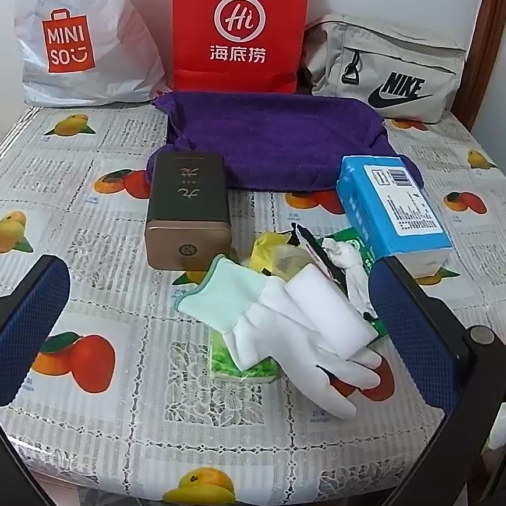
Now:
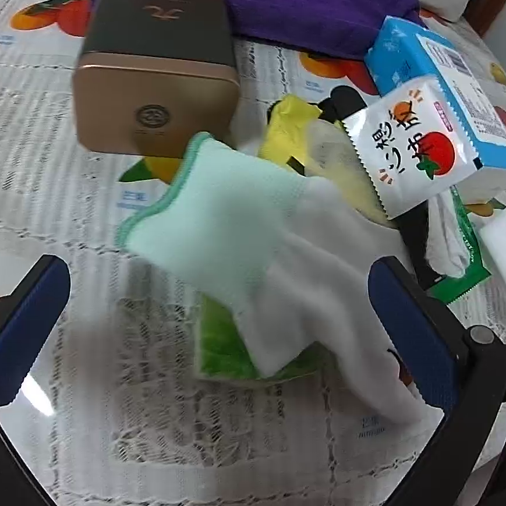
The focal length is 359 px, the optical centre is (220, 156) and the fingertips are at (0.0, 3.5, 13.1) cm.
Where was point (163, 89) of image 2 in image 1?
[192, 235]
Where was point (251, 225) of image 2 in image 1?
[235, 301]
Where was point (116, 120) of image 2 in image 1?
[168, 253]
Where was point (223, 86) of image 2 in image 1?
[223, 232]
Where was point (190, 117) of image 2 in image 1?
[208, 248]
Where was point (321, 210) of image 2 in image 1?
[273, 293]
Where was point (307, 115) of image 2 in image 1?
[278, 242]
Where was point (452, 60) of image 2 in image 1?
[394, 178]
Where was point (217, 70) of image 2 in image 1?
[219, 225]
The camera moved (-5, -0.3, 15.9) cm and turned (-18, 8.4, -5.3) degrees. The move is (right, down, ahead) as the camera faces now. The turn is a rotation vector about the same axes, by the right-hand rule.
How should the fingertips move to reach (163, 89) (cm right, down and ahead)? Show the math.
In image 1: (192, 235)
Lens distortion: too large to triangulate
Depth by eye ≈ 16.3 cm
Right of the camera = (x − centre x) × depth ÷ focal length = (163 − 220) × 16.3 ÷ 359 = -2.6 cm
Down from the camera = (y − centre y) × depth ÷ focal length = (89 − 156) × 16.3 ÷ 359 = -3.0 cm
Offset = (right, down, depth) − fingertips = (-2.6, -3.0, 16.3) − (0.0, 3.5, 13.1) = (-2.6, -6.5, 3.2) cm
Between the fingers? no
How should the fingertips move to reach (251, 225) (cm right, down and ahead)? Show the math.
In image 1: (235, 301)
Lens distortion: small
Without the rotation = (235, 301) rotated by (18, -8.4, 5.3) degrees = (175, 180)
Shift in x = 175 − 251 = -76 px
Pixels from centre = 175 − 220 = -45 px
Depth = (focal length × move right − pixels from centre × move ahead) ÷ shift = (359 × (-5) − (-45) × 15.9) ÷ (-76) = (-1795 − (-715.5)) ÷ (-76) = -1079.5 ÷ (-76) = 14.2 cm
Right of the camera = (x − centre x) × depth ÷ focal length = (251 − 220) × 14.2 ÷ 359 = 1.2 cm
Down from the camera = (y − centre y) × depth ÷ focal length = (225 − 156) × 14.2 ÷ 359 = 2.7 cm
Offset = (right, down, depth) − fingertips = (1.2, 2.7, 14.2) − (0.0, 3.5, 13.1) = (1.2, -0.8, 1.1) cm
Between the fingers? maybe
